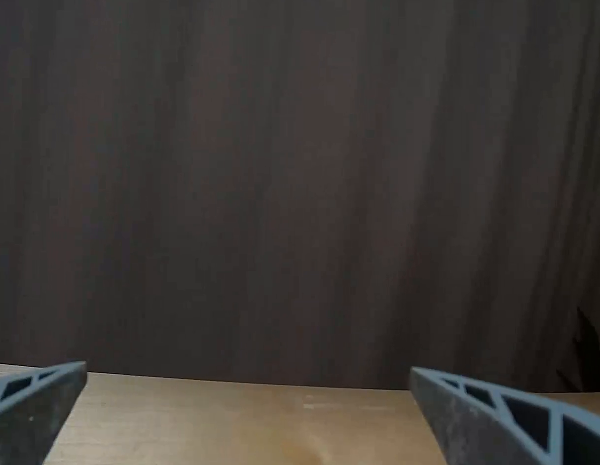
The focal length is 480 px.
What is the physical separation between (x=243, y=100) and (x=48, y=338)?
63.4 cm

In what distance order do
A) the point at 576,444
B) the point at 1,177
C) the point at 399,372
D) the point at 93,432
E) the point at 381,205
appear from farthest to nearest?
the point at 399,372, the point at 381,205, the point at 1,177, the point at 93,432, the point at 576,444

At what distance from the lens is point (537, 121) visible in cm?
118.2

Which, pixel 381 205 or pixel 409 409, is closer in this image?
pixel 409 409

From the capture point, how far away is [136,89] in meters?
0.904

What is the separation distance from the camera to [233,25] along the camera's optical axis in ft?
3.129

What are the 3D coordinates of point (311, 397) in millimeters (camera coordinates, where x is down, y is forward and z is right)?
(173, 501, 14)

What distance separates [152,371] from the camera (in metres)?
1.016

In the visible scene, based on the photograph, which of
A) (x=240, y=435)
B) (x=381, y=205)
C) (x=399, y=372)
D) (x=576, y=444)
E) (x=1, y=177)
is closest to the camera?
(x=576, y=444)

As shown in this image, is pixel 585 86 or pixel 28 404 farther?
pixel 585 86

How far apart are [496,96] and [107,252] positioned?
0.941m

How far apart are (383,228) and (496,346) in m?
0.463

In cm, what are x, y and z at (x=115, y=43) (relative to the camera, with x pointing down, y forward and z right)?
(-36.3, 86.8, -34.6)

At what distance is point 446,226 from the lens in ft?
3.765

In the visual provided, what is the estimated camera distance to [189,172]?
3.194 ft

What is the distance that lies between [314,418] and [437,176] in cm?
78.8

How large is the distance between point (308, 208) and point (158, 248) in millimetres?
337

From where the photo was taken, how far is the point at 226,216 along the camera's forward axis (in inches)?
39.96

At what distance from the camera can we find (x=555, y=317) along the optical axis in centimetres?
129.9

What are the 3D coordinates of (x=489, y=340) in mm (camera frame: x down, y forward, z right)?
(275, 1241, 490)

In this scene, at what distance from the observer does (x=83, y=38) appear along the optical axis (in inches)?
33.57

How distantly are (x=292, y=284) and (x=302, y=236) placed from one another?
0.365 feet
